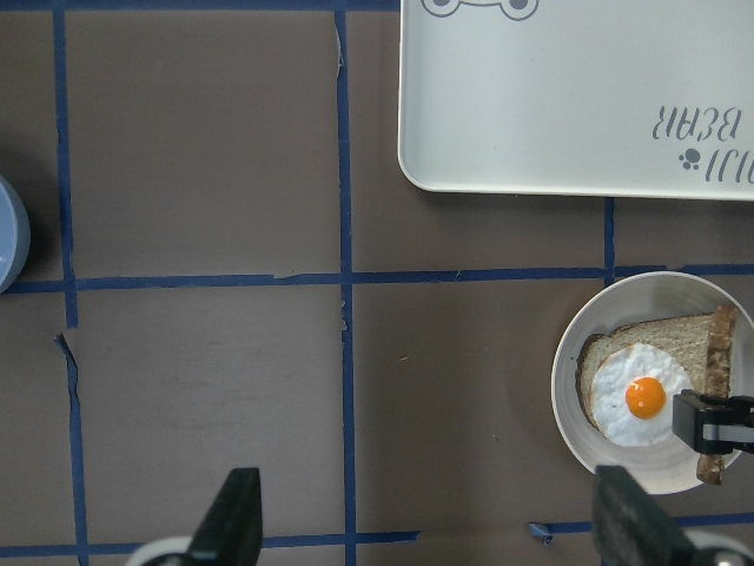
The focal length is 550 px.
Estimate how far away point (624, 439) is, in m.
0.479
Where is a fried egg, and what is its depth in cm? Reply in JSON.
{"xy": [641, 396], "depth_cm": 47.1}
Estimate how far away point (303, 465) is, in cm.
49.2
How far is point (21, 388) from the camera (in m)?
0.475
